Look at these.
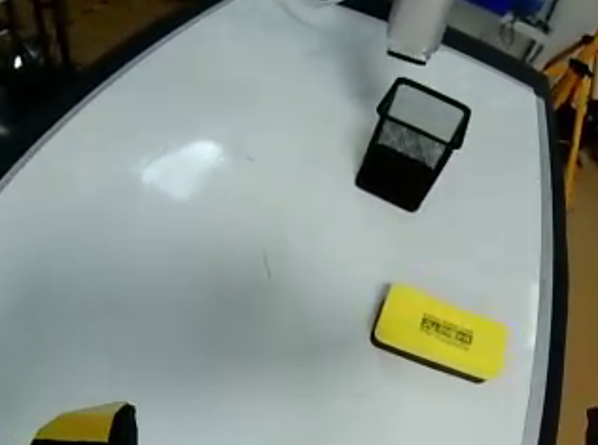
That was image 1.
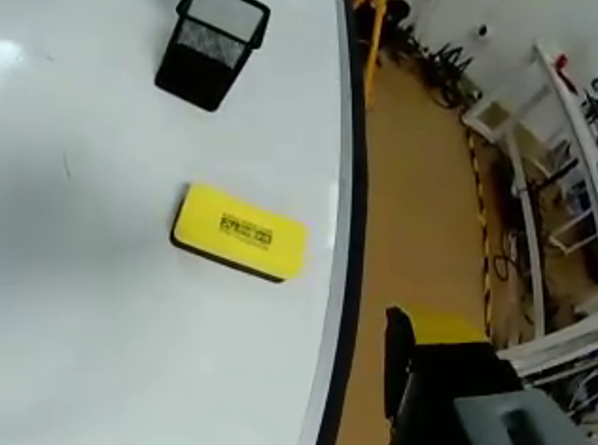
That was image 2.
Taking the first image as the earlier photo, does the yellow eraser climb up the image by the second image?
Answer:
yes
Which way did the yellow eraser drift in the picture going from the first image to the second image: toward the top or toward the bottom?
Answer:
toward the top
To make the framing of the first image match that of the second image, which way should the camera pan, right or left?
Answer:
right
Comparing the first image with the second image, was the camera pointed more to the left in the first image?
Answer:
yes
